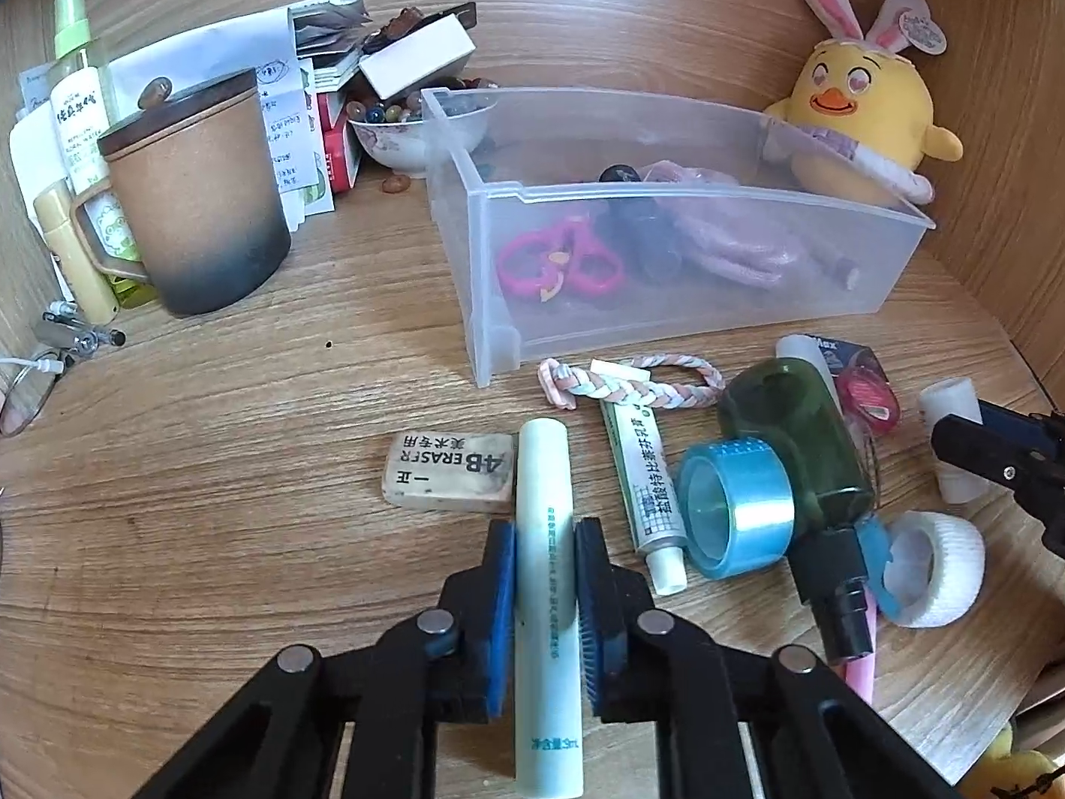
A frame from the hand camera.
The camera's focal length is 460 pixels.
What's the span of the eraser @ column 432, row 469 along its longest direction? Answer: roughly 0.040 metres
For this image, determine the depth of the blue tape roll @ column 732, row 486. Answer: roughly 0.108 metres
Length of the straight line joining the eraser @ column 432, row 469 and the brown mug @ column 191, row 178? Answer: roughly 0.172 metres
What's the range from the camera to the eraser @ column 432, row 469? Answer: roughly 0.136 metres
